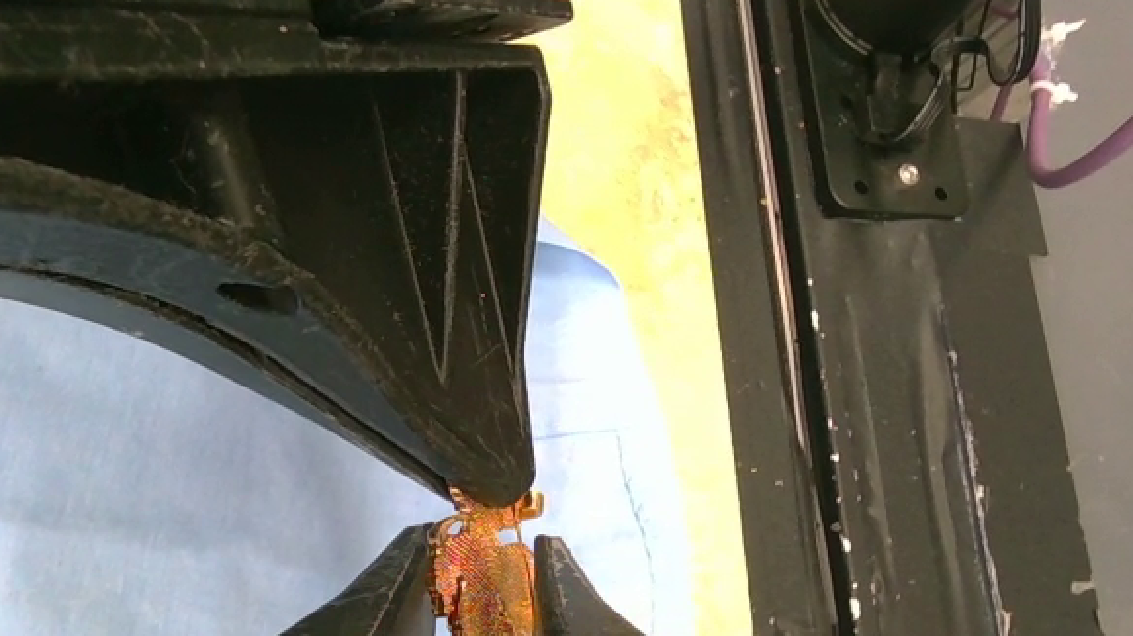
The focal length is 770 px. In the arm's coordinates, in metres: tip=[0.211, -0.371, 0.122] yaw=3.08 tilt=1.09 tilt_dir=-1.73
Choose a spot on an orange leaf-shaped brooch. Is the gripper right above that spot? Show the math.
Orange leaf-shaped brooch: at (482, 574)
Spot straight below the gripper: (485, 548)
Error right in the image: about -0.002 m
Error up in the image: about -0.005 m
Image right, in the arm's axes = (cos(yaw), sin(yaw)) = (cos(3.08), sin(3.08)) = (-0.998, 0.062)
Image up, in the arm's axes = (-sin(yaw), cos(yaw)) = (-0.062, -0.998)
Move = error right * image right + error up * image up = -0.002 * (-0.998, 0.062) + (-0.005) * (-0.062, -0.998) = (0.002, 0.005) m
New position = tip + move = (0.211, -0.371) + (0.002, 0.005) = (0.213, -0.366) m
Length of the move = sqrt(0.002^2 + 0.005^2) = 0.005 m
Lined up (within 0.02 m)? 0.005 < 0.02, so yes
